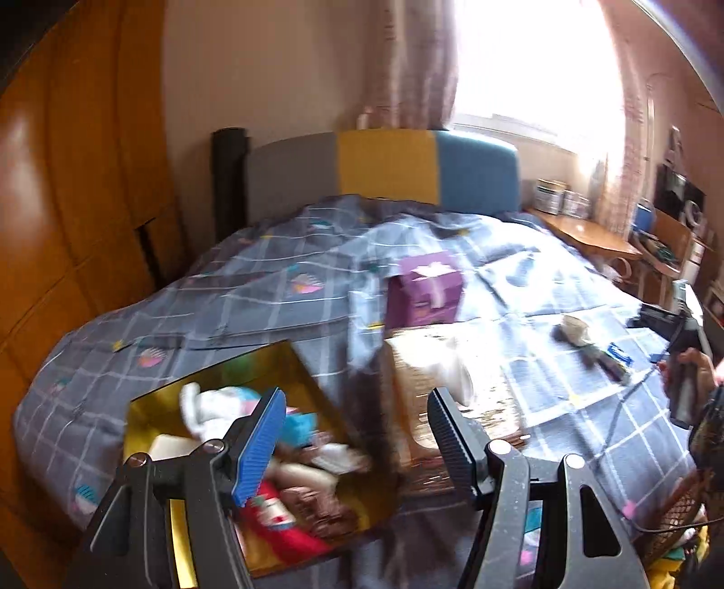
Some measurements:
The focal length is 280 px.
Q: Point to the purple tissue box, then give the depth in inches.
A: (424, 291), 13 inches
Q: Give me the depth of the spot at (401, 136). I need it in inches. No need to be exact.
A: It's 35 inches away.
